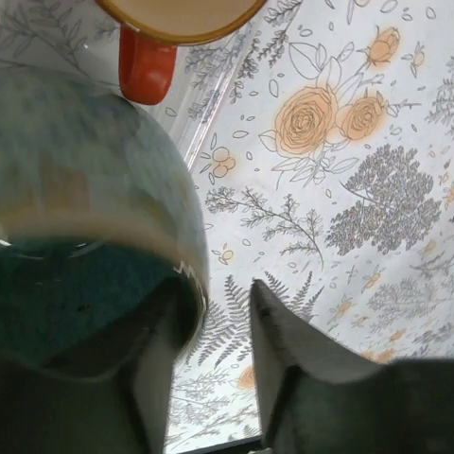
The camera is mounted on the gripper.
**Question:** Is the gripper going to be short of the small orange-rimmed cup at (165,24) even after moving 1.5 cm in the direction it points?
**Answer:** Yes.

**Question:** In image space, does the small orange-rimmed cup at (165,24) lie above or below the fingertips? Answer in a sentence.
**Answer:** In the picture, the small orange-rimmed cup at (165,24) is above the fingertips.

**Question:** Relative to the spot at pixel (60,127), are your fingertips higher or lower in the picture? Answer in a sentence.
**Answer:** The fingertips are lower in the picture.

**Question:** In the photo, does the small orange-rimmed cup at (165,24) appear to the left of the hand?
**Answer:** Yes.

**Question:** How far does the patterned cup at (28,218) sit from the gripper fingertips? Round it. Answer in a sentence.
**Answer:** The Euclidean distance from the gripper fingertips to the patterned cup at (28,218) is 8 cm.

